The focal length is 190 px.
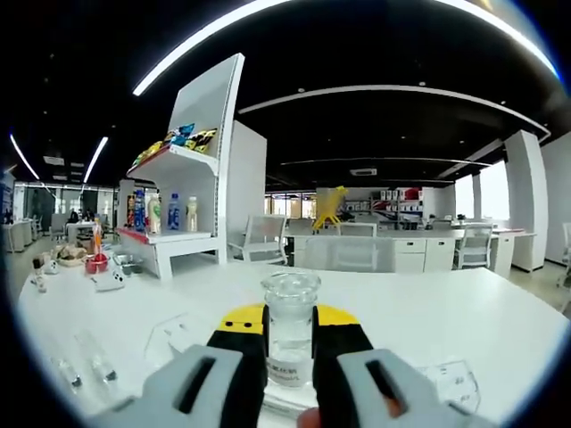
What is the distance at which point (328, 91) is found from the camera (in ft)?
7.208

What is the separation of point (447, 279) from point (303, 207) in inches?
189.53

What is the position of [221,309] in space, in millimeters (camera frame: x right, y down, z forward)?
(-197, 262, 445)

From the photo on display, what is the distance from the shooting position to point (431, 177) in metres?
4.663

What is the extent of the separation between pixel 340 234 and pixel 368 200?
3.819 m

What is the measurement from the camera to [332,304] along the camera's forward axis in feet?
1.634

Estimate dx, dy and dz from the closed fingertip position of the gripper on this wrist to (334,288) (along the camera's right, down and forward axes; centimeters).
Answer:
(13.4, 20.8, 49.9)

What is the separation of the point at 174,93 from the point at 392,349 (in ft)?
11.129

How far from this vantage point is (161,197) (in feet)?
3.467

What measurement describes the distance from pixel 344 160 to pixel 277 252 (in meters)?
3.760

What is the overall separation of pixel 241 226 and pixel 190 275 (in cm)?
229.2

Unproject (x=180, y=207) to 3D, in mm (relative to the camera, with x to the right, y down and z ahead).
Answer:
(-660, -44, 963)

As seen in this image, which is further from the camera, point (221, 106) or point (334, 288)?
point (221, 106)

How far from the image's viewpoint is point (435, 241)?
5.473ft

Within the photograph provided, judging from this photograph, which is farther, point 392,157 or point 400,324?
point 392,157

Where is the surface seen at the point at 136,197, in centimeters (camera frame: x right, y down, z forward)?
(-80.2, -8.9, 71.7)

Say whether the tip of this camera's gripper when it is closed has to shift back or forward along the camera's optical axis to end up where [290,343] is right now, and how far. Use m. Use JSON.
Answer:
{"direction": "back", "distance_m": 0.027}

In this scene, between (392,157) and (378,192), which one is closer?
(392,157)

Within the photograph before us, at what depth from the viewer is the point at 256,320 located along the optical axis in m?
0.086

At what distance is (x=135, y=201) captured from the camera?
71.4cm

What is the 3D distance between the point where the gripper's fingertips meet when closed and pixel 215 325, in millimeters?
368

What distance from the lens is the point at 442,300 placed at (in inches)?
15.62

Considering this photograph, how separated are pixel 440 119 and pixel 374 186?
10.498ft

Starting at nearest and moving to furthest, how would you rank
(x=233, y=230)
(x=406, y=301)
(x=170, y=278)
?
(x=406, y=301)
(x=170, y=278)
(x=233, y=230)

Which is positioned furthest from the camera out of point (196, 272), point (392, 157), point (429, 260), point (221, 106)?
point (392, 157)

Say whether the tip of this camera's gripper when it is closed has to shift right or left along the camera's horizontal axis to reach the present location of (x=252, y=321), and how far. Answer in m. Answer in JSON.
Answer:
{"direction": "left", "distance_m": 0.032}

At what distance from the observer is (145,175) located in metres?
0.897
